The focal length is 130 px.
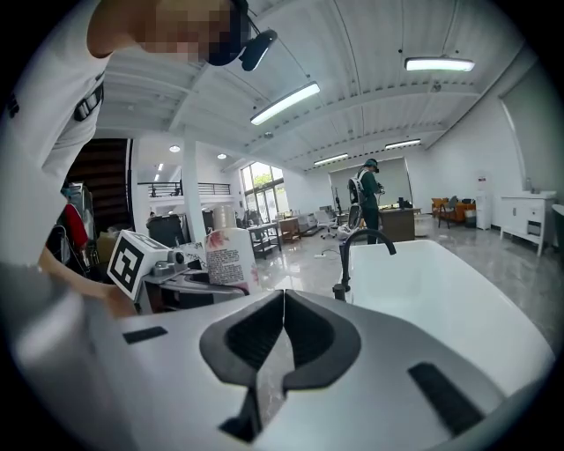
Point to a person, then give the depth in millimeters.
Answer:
[368, 198], 1961 millimeters

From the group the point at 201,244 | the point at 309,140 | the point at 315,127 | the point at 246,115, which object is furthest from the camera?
the point at 309,140

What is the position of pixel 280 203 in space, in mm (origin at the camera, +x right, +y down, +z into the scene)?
(-124, -899, 5290)

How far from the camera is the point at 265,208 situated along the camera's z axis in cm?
544.3

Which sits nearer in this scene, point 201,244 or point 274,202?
point 201,244

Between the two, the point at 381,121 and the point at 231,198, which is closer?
the point at 381,121

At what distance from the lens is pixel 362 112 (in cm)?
227.8

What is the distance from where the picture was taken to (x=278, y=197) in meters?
5.259

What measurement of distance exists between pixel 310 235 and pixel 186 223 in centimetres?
417.5

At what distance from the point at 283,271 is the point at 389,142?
5381 mm

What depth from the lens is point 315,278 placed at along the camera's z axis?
1908 mm

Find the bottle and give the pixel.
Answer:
[228,258]

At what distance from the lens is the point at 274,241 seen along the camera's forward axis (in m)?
4.262

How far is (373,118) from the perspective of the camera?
246.5 cm

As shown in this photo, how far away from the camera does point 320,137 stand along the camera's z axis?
3500 millimetres

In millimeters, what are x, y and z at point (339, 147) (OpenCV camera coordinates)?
(1906, -2656, 3959)

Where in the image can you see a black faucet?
(345, 258)

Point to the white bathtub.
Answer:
(441,290)

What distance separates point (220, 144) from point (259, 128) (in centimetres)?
96.8

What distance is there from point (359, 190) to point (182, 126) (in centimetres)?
342.3

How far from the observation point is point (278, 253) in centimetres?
358.0
